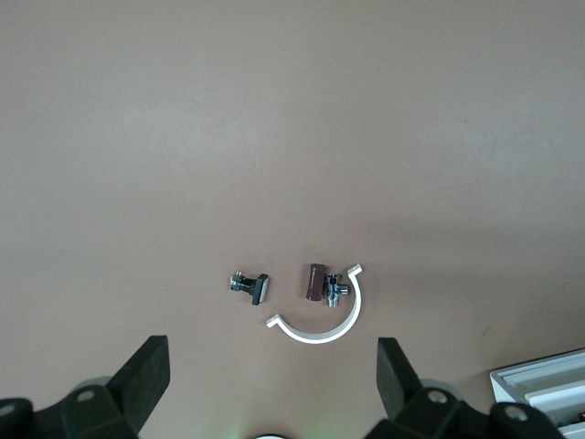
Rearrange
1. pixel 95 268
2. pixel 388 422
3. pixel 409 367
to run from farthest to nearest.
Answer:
pixel 95 268 > pixel 409 367 > pixel 388 422

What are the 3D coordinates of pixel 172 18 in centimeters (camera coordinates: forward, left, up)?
(58.2, 20.4, 33.9)

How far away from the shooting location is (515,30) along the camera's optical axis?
57.2cm

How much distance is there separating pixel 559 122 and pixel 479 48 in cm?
18.6

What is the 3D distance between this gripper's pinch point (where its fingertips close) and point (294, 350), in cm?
53.1

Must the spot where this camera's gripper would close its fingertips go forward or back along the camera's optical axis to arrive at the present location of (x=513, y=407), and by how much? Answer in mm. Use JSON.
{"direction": "back", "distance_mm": 68}

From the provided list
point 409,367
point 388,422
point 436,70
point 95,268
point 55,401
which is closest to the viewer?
point 388,422

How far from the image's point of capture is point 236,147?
61.2cm

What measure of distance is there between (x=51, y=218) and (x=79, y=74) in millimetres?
258

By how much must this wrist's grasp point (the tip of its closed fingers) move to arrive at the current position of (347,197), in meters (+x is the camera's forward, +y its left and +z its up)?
(0.456, -0.102, 0.108)

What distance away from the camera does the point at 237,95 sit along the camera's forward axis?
0.599m

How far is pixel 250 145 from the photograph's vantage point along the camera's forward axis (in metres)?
0.611

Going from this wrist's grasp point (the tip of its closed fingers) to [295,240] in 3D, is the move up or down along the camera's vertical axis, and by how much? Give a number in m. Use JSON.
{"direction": "up", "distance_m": 0.033}

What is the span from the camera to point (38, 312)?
0.667m

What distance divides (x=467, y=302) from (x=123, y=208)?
645 mm

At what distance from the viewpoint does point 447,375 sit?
666 mm

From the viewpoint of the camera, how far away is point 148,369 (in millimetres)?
129

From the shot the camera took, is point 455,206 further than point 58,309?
No

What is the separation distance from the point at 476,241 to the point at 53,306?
31.13 inches

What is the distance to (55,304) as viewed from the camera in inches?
26.12

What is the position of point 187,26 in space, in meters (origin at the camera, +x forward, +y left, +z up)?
(0.583, 0.178, 0.327)

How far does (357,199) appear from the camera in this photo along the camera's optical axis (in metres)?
0.620

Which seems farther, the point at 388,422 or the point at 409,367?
the point at 409,367

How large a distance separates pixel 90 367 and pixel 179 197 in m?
0.382

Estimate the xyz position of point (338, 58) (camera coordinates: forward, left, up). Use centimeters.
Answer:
(58.5, -7.2, 27.3)

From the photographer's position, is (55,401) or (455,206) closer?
(455,206)

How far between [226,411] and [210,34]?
0.688m
